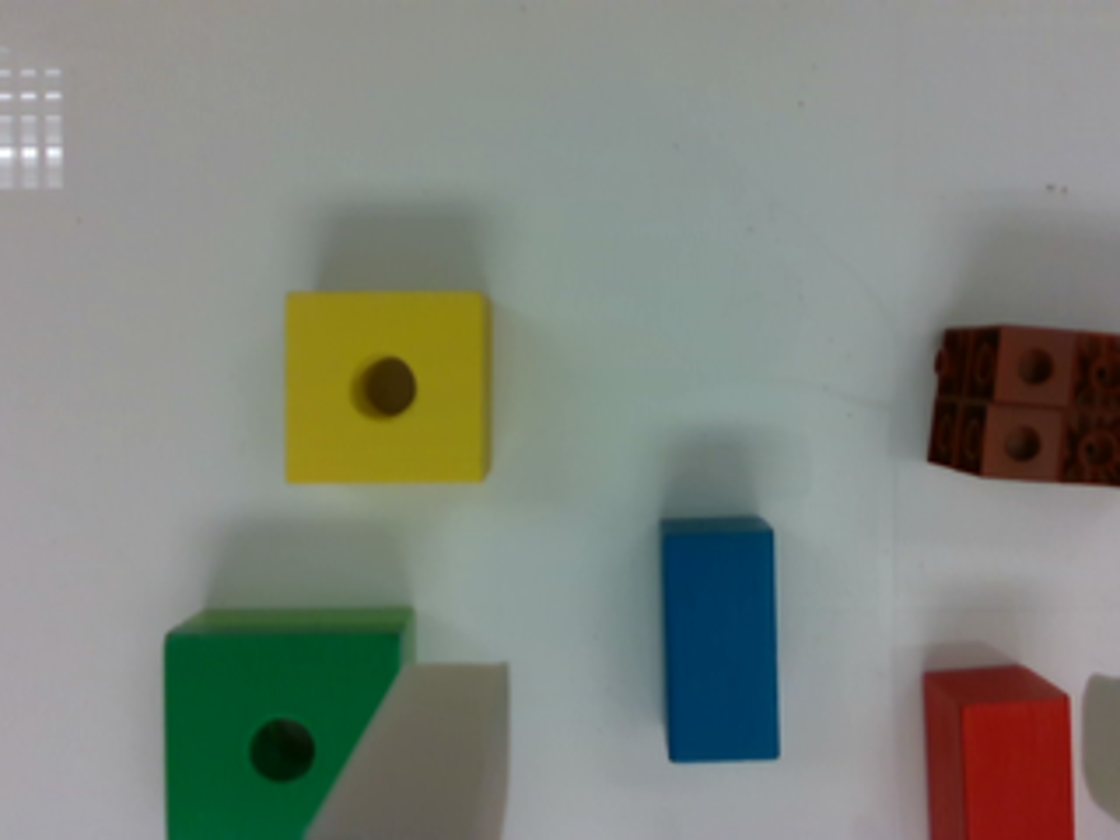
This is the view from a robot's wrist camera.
[request] How far into the scene is the yellow block, counting from the camera? Roughly is fine.
[reply] 29 cm.
[request] Can the hand, opened 4 cm, get around the yellow block? True or false?
[reply] False.
